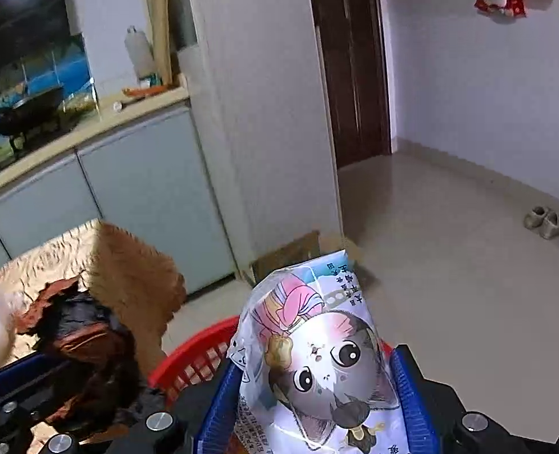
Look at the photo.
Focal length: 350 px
Is the surface at (81, 191) nearer the camera than the surface at (297, 42), or is it the reverse?
Answer: The surface at (297, 42).
Which one is closer up, the surface at (401, 222) or the surface at (74, 110)?
Answer: The surface at (74, 110).
Give me the depth of the surface at (441, 220). Answer in centimetres.
Answer: Roughly 150.4 centimeters.
